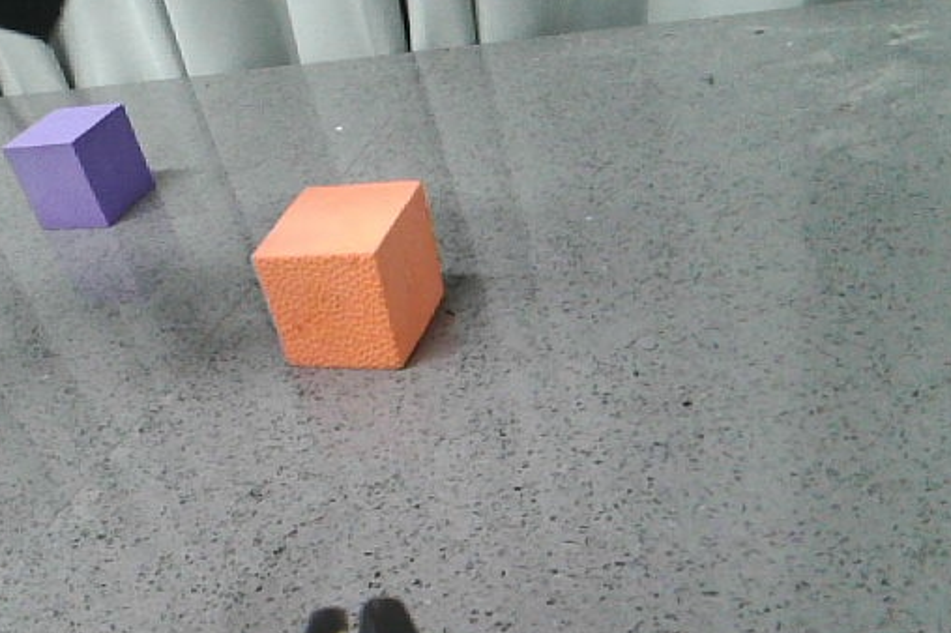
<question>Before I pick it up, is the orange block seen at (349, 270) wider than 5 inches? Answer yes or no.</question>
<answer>no</answer>
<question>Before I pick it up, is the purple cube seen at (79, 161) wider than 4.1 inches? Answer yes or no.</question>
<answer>no</answer>
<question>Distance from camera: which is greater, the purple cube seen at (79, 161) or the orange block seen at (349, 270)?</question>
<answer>the purple cube</answer>
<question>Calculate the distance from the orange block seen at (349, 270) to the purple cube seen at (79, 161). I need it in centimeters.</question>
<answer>27.5 centimeters</answer>
